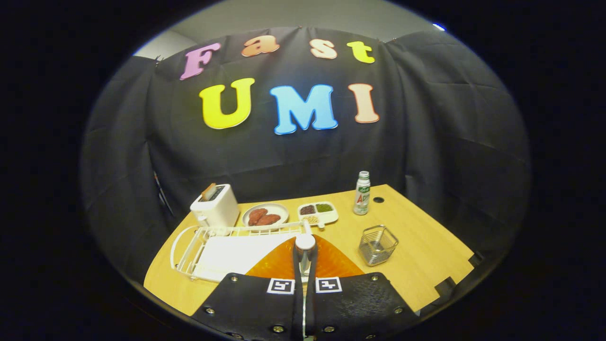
### At which pixel can you see a white toaster, and how far away, in cm?
(215, 206), 46.8 centimeters

### Do you have the small bottle in sight?
Yes

### Which is at less depth: pixel (213, 190) or pixel (197, 247)?
Pixel (197, 247)

